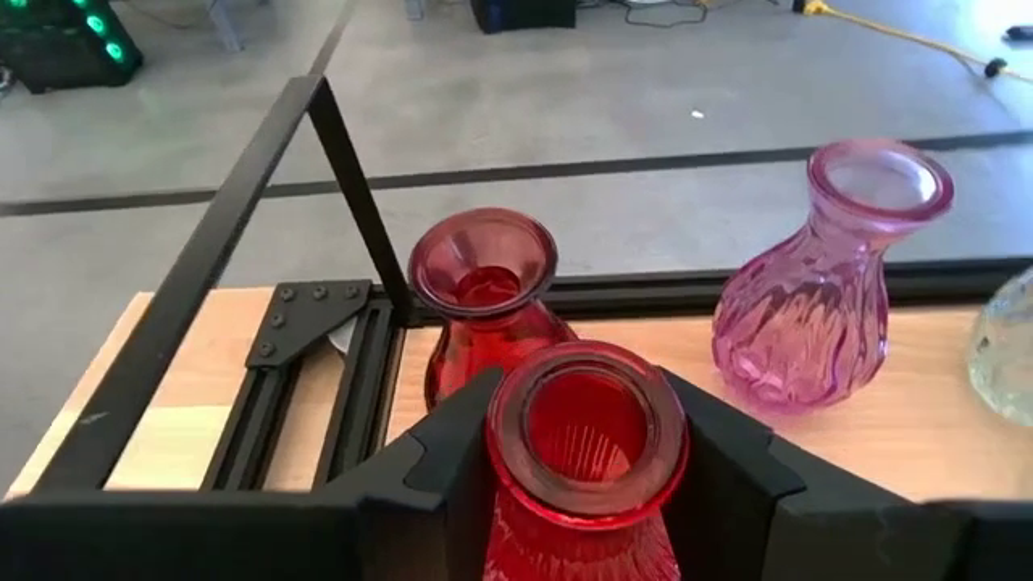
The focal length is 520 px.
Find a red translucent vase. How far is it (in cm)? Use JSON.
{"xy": [586, 433], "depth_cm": 8.7}
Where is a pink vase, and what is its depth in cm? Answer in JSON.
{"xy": [801, 307], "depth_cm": 17.8}
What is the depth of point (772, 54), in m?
1.979
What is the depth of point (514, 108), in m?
1.901
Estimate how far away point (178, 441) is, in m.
0.277
